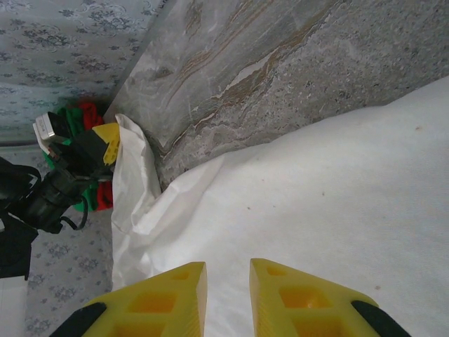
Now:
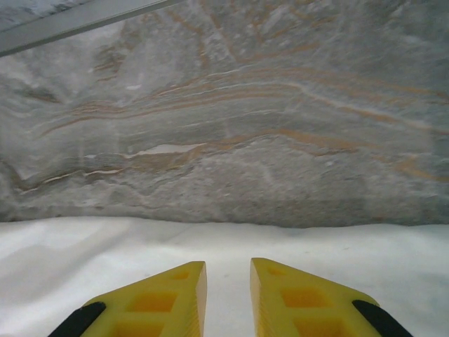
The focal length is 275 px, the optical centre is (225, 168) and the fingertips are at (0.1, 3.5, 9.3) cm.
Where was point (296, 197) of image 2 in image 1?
[397, 61]
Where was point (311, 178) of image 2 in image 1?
[416, 23]
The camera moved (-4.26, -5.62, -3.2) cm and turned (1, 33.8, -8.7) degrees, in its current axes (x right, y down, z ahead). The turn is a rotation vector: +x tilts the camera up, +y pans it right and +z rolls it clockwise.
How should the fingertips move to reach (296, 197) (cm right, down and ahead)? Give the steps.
Match in image 1: (397, 61)
Lens distortion: small
Without the rotation = (397, 61) rotated by (-1, -33.8, 8.7) degrees = (228, 95)
Parallax in y = 95 - 197 = -102 px
Pixels from centre = 95 - 168 = -73 px
Depth = (focal length * move down - pixels from centre * move ahead) / parallax = (275 * (-5.62) - (-73) * (-3.2)) / (-102) = (-1545.5 - 233.6) / (-102) = -1779.1 / (-102) = 17.4 cm
Right of the camera = (x - centre x) * depth / focal length = (296 - 225) * 17.4 / 275 = 4.5 cm
Down from the camera = (y - centre y) * depth / focal length = (197 - 168) * 17.4 / 275 = 1.8 cm
Offset = (right, down, depth) - fingertips = (4.5, 1.8, 17.4) - (0.1, 3.5, 9.3) = (4.4, -1.7, 8.1) cm
Between the fingers? no
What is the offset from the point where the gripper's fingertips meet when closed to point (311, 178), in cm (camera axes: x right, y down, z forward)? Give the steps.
Match in image 1: (416, 23)
Lens distortion: small
Without the rotation = (416, 23) rotated by (-1, -33.8, 8.7) degrees = (244, 70)
Parallax in y = 70 - 178 = -108 px
Pixels from centre = 70 - 168 = -98 px
Depth = (focal length * move down - pixels from centre * move ahead) / parallax = (275 * (-5.62) - (-98) * (-3.2)) / (-108) = (-1545.5 - 313.6) / (-108) = -1859.1 / (-108) = 17.2 cm
Right of the camera = (x - centre x) * depth / focal length = (311 - 225) * 17.2 / 275 = 5.4 cm
Down from the camera = (y - centre y) * depth / focal length = (178 - 168) * 17.2 / 275 = 0.6 cm
Offset = (right, down, depth) - fingertips = (5.4, 0.6, 17.2) - (0.1, 3.5, 9.3) = (5.3, -2.9, 7.9) cm
Between the fingers? no
